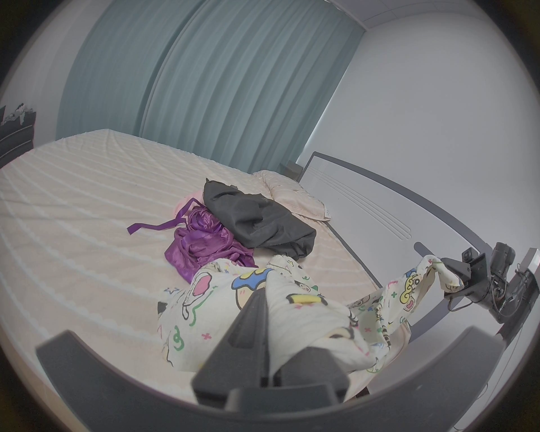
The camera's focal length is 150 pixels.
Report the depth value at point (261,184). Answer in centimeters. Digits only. 108.8
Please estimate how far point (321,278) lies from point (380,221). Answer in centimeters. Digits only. 45.2
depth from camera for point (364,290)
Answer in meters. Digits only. 0.501
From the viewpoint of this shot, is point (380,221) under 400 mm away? no
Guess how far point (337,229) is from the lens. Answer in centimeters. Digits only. 87.5
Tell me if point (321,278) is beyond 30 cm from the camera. yes
